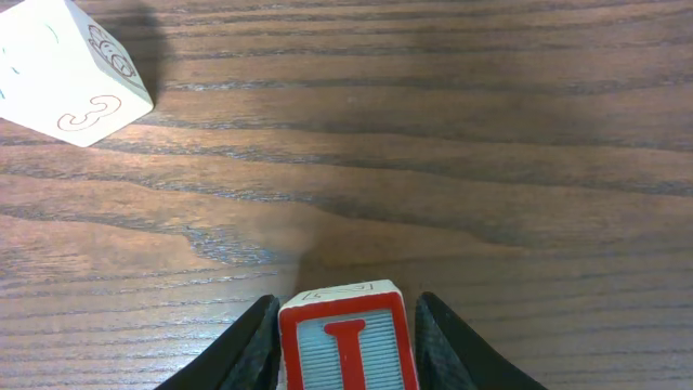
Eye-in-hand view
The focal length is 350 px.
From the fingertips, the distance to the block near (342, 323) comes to 1.5 centimeters.
